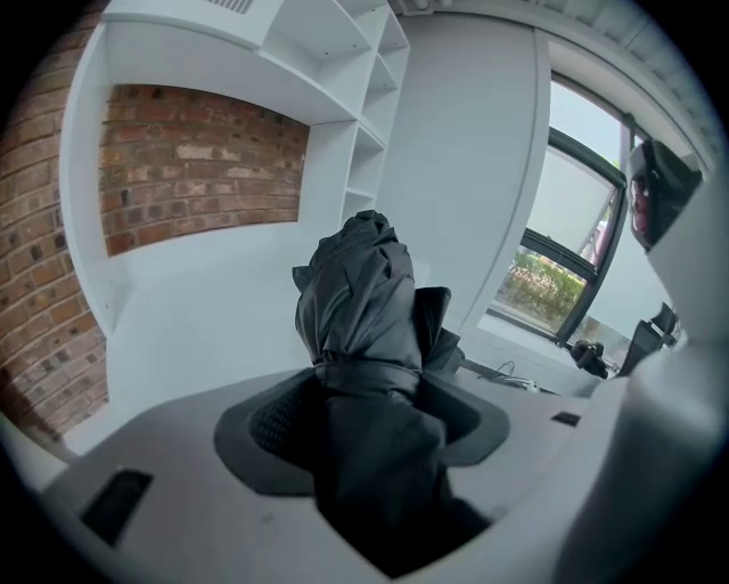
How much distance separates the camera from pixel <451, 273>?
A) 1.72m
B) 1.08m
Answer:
B)
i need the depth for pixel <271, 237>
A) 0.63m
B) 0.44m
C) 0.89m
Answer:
A)
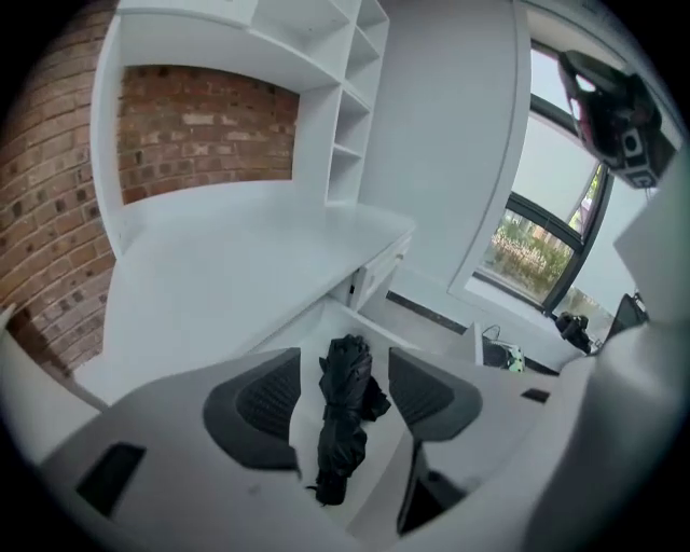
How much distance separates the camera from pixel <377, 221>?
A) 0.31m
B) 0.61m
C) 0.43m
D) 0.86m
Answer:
B)
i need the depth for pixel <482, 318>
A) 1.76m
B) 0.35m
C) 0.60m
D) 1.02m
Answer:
D)
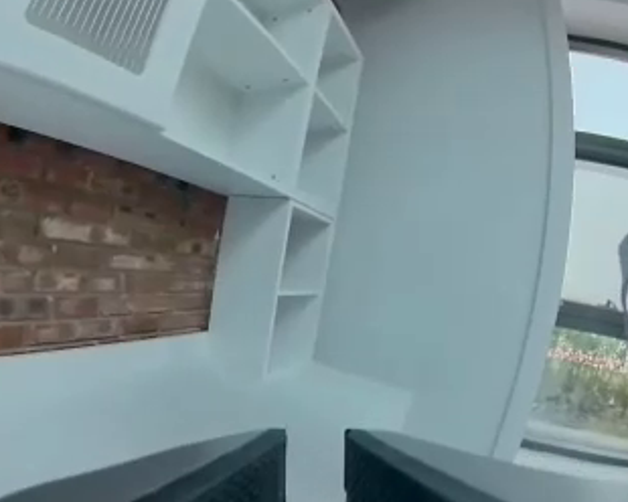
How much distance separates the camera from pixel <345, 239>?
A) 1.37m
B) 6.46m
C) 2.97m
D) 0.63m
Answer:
A)
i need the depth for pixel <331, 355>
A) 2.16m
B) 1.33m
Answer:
B)
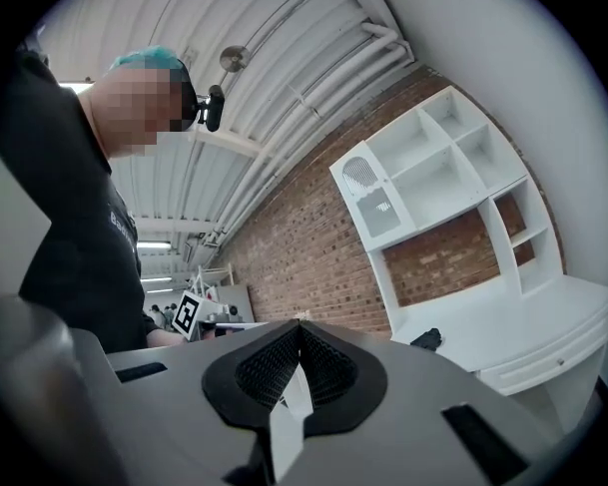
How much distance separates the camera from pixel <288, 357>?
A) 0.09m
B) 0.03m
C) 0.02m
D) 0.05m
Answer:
A)
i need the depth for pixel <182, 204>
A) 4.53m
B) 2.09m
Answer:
B)
